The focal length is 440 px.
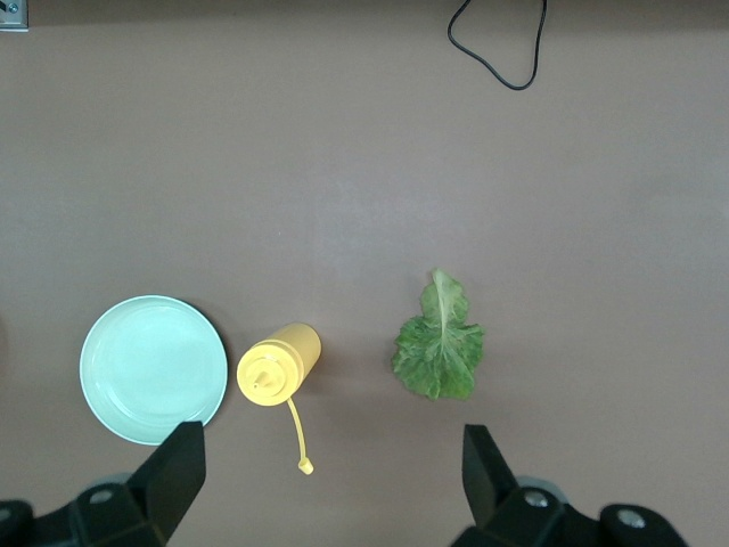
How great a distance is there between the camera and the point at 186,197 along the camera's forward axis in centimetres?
59.9

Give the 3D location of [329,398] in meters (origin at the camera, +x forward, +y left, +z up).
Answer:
(0.597, 0.051, -0.166)

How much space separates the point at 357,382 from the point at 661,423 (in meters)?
0.410

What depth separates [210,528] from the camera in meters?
0.604

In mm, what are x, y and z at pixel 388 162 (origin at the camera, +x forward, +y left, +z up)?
(590, -29, 152)

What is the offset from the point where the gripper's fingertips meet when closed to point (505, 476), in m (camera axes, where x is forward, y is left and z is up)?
(-0.048, -0.047, 0.007)

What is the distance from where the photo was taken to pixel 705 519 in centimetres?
58.2

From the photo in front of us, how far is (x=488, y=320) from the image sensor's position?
0.590 meters

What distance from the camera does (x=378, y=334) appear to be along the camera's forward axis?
594mm

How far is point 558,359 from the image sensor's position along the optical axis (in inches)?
23.12

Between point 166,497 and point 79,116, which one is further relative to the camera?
point 79,116

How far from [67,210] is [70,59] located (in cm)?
20.7

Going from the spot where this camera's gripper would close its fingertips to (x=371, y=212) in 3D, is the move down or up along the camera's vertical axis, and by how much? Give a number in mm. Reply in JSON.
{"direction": "up", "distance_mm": 144}

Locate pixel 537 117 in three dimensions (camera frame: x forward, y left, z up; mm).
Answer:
(584, -226, 210)

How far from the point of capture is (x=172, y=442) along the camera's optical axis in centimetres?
13.2

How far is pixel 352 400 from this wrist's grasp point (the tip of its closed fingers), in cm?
44.6

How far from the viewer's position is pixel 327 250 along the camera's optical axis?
59.4 cm

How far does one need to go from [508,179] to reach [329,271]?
0.269m

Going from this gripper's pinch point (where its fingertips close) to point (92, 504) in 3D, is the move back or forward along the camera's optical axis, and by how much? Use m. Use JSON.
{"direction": "back", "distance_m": 0.062}

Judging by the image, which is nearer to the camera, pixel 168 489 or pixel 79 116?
pixel 168 489

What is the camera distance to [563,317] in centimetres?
58.6

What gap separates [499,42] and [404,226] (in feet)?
0.904

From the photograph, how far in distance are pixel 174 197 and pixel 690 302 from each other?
70.8cm

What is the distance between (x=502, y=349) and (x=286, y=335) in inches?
11.40
